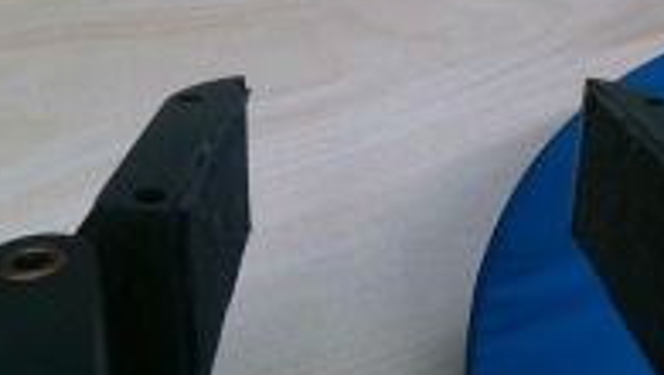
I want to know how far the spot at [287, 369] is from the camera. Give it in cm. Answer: 15.5 cm.
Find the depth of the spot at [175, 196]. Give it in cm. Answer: 7.9 cm.
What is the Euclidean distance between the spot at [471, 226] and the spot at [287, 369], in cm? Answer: 5.4 cm.
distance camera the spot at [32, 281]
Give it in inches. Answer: 2.8 in.
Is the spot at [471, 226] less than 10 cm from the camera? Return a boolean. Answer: False
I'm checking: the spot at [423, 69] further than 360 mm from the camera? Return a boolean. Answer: False
